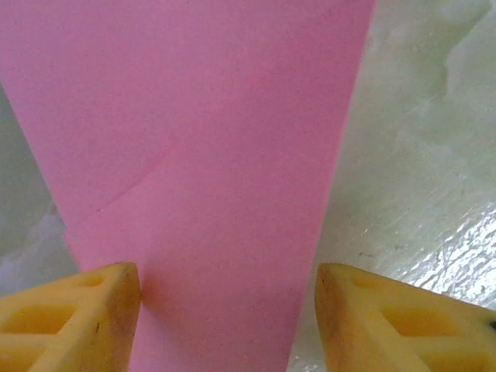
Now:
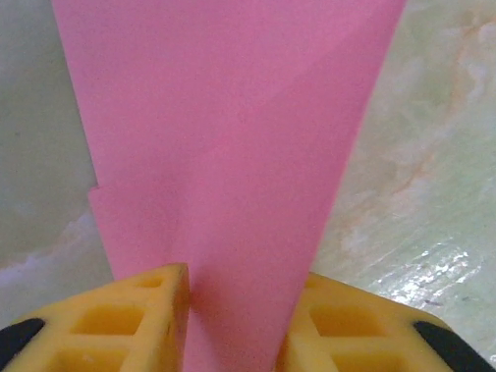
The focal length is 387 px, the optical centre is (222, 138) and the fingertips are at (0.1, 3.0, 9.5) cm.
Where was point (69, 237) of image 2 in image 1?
[34, 239]
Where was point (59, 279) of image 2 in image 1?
[30, 278]
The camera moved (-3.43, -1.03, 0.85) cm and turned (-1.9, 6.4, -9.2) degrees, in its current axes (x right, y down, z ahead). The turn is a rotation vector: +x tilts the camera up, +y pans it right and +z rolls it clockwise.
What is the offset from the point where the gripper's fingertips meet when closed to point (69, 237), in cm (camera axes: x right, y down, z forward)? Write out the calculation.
Match in image 1: (34, 239)
Lens distortion: small
With the camera's turn undone = (34, 239) rotated by (1.9, -6.4, 9.2) degrees = (-35, 195)
Shift in x = -35 - 69 = -104 px
Pixels from centre = -35 - 222 = -257 px
Depth = (focal length * move right - pixels from centre * move ahead) / shift = (387 * (-3.43) - (-257) * 0.85) / (-104) = (-1327.41 - (-218.45)) / (-104) = -1108.96 / (-104) = 10.7 cm
Right of the camera = (x - centre x) * depth / focal length = (69 - 222) * 10.7 / 387 = -4.2 cm
Down from the camera = (y - centre y) * depth / focal length = (237 - 138) * 10.7 / 387 = 2.7 cm
Offset = (right, down, depth) - fingertips = (-4.2, 2.7, 10.7) - (0.1, 3.0, 9.5) = (-4.3, -0.3, 1.2) cm
Between the fingers? maybe
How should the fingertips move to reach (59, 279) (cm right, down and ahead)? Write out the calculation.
Match in image 1: (30, 278)
Lens distortion: small
With the camera's turn undone = (30, 278) rotated by (1.9, -6.4, 9.2) degrees = (-45, 235)
Shift in x = -45 - 59 = -104 px
Pixels from centre = -45 - 222 = -267 px
Depth = (focal length * move right - pixels from centre * move ahead) / shift = (387 * (-3.43) - (-267) * 0.85) / (-104) = (-1327.41 - (-226.95)) / (-104) = -1100.46 / (-104) = 10.6 cm
Right of the camera = (x - centre x) * depth / focal length = (59 - 222) * 10.6 / 387 = -4.5 cm
Down from the camera = (y - centre y) * depth / focal length = (279 - 138) * 10.6 / 387 = 3.9 cm
Offset = (right, down, depth) - fingertips = (-4.5, 3.9, 10.6) - (0.1, 3.0, 9.5) = (-4.6, 0.9, 1.1) cm
Between the fingers? maybe
